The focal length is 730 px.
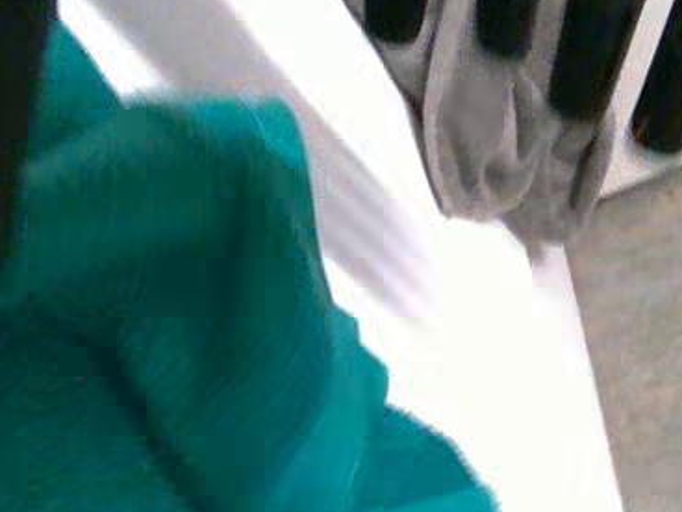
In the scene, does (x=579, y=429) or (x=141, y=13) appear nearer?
(x=141, y=13)

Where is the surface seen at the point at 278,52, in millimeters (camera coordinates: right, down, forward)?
(-31, -104, 379)

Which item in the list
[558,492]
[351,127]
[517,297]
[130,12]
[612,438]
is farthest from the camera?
[612,438]

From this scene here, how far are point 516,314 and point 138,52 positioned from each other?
0.385 metres

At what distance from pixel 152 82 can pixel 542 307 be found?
47.6cm

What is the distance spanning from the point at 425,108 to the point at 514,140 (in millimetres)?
84

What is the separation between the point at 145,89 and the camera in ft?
0.898

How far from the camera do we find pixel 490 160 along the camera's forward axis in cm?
53.5

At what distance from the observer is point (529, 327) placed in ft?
1.949

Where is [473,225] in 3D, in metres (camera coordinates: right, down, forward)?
(0.102, -0.023, 0.558)

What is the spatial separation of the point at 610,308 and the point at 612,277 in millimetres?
43

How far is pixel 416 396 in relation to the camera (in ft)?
1.179

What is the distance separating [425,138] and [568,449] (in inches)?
10.65

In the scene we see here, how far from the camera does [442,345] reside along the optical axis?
0.413 meters

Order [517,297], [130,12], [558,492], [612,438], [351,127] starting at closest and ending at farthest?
[130,12]
[351,127]
[558,492]
[517,297]
[612,438]

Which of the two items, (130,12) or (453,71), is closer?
(130,12)

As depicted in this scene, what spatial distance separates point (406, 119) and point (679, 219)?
0.457m

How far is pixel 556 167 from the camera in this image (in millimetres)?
685

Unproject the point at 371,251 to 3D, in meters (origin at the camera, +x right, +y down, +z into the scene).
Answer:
(0.016, -0.002, 0.382)

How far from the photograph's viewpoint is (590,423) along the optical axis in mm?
665

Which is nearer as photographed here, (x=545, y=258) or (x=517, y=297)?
(x=517, y=297)

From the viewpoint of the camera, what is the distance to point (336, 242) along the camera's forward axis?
353 millimetres

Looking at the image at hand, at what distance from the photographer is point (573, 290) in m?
0.830
